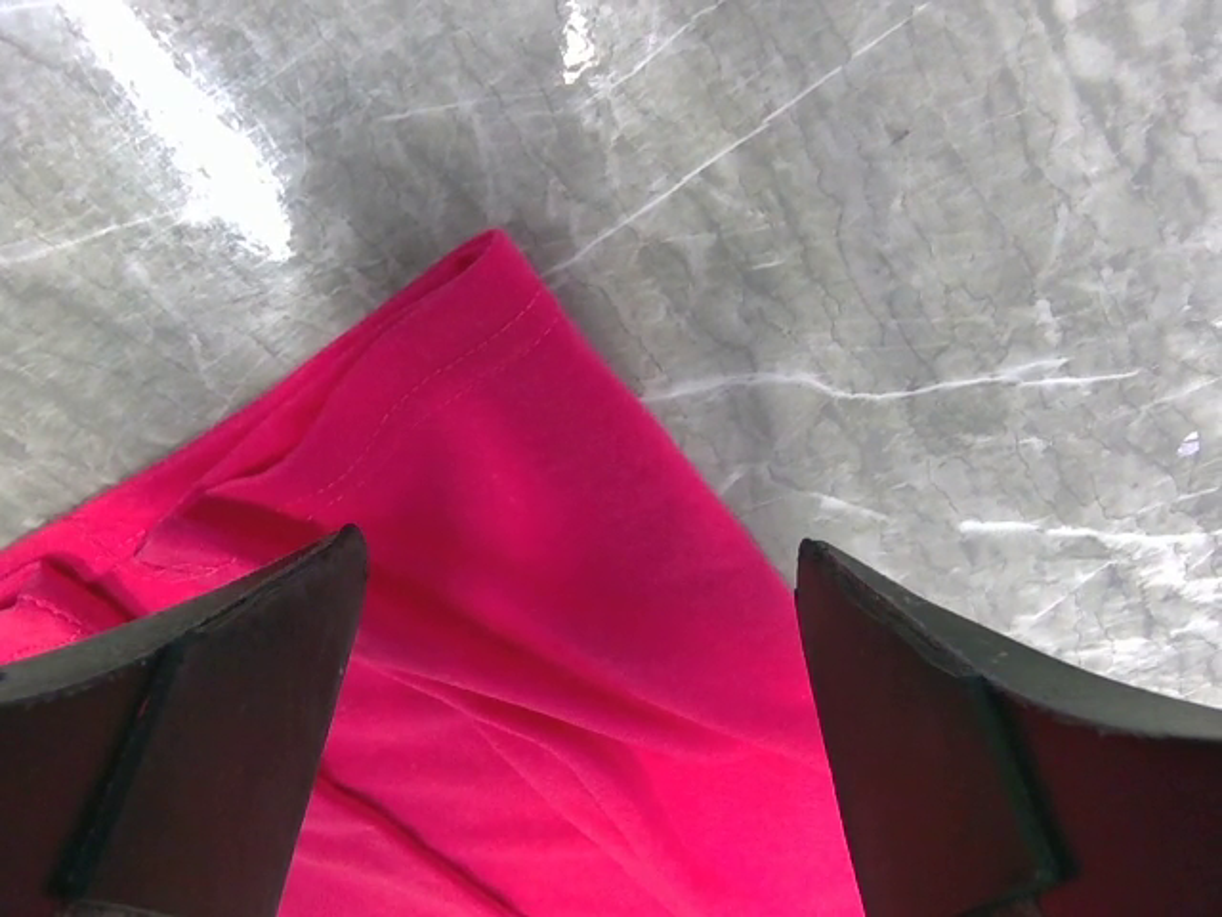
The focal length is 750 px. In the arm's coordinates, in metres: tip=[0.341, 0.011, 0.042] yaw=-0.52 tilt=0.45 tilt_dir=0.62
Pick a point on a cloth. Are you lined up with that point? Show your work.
Cloth: at (575, 730)
Going straight down, the gripper lands at: (562, 494)
Gap right in the picture ~ 0.002 m
Gap up in the picture ~ -0.069 m
Picture right, in the arm's axes = (cos(yaw), sin(yaw)) = (cos(-0.52), sin(-0.52)) = (0.868, -0.497)
Picture up, in the arm's axes = (-sin(yaw), cos(yaw)) = (0.497, 0.868)
Move = gap right * picture right + gap up * picture up = 0.002 * (0.868, -0.497) + (-0.069) * (0.497, 0.868) = (-0.033, -0.061) m
New position = tip + move = (0.341, 0.011) + (-0.033, -0.061) = (0.308, -0.050) m
Length of the move = sqrt((-0.033)**2 + (-0.061)**2) = 0.069 m
Lined up (within 0.02 m)? 0.069 >= 0.02, so no
